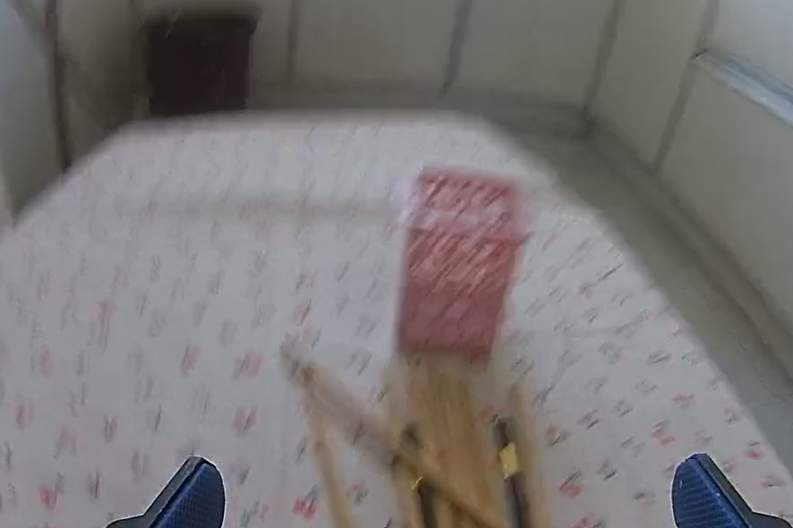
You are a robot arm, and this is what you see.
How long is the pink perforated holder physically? About 125 mm
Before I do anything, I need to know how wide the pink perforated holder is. About 69 mm
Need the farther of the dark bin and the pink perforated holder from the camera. The dark bin
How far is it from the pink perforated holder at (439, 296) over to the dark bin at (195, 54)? About 868 mm
